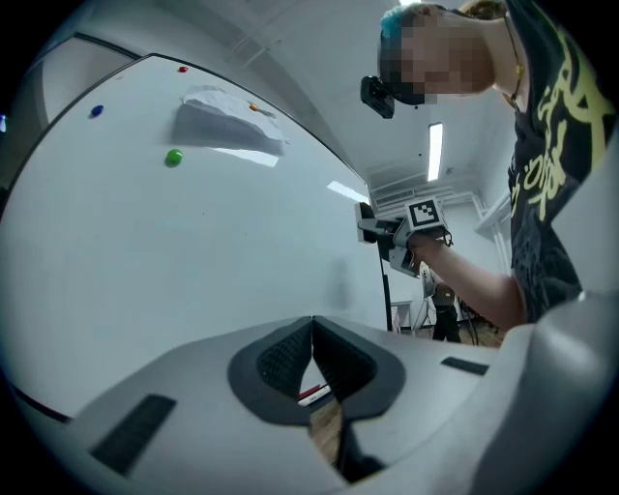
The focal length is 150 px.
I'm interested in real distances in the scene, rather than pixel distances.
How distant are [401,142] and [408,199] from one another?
161.8 centimetres

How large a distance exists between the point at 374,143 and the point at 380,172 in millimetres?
873

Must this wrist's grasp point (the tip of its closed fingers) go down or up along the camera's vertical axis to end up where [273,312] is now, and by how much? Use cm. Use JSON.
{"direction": "down", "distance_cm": 6.5}

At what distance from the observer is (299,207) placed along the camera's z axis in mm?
365

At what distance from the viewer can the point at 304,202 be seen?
0.384 meters

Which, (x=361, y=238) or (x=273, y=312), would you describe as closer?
(x=273, y=312)

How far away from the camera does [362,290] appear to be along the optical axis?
0.484m

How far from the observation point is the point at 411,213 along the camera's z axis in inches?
10.29

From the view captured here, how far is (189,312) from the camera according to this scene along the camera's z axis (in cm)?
15.9

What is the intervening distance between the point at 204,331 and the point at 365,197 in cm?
84.2

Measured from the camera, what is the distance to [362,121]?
1.984 meters

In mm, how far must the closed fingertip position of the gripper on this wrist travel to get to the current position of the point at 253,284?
165

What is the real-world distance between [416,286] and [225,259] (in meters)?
3.964

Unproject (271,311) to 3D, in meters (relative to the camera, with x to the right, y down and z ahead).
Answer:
(-0.069, 0.116, 0.245)

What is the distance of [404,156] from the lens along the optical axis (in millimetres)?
2529

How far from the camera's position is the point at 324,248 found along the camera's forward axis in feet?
1.289

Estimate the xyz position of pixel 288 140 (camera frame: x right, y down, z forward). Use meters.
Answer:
(-0.061, -0.312, 0.365)

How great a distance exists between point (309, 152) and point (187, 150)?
0.405 metres

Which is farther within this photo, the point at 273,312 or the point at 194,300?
the point at 273,312

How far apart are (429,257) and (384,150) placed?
331.5 centimetres

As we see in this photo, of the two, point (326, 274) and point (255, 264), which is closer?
point (255, 264)

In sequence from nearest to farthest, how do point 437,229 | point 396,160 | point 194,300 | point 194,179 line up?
point 194,300 < point 194,179 < point 437,229 < point 396,160

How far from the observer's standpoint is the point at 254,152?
0.306 metres

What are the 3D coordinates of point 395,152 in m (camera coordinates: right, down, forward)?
(1.802, -2.024, 2.493)

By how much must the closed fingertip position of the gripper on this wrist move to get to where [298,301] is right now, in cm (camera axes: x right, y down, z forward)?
(-3.2, 5.8, 18.2)

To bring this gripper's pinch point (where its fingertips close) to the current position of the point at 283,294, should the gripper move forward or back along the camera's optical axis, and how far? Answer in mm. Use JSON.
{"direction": "forward", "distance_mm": 163}

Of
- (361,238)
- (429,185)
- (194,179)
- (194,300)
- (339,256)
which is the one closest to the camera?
(194,300)
